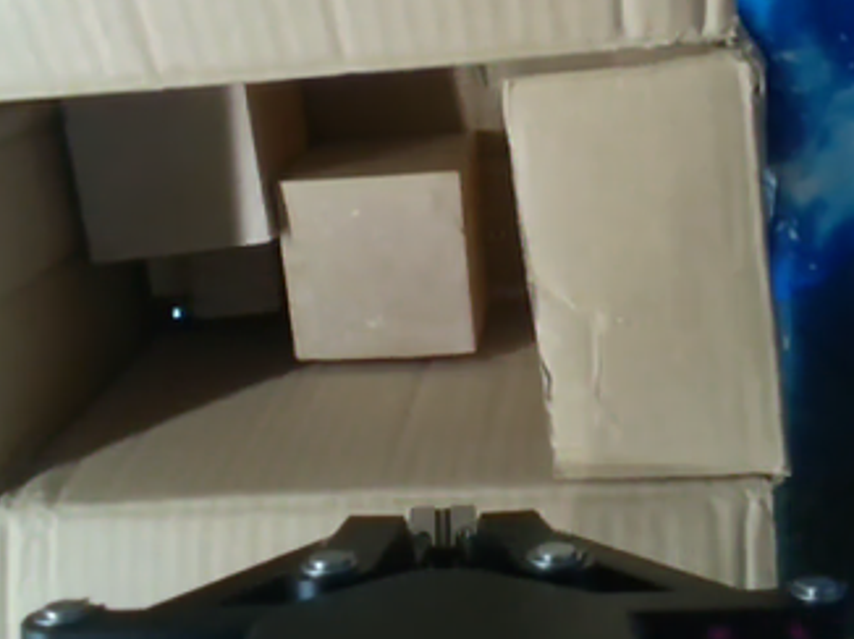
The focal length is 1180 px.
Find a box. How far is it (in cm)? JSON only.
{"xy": [383, 239], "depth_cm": 36.0}
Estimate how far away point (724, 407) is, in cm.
28.1
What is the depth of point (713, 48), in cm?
26.1
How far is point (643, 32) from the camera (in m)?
0.26
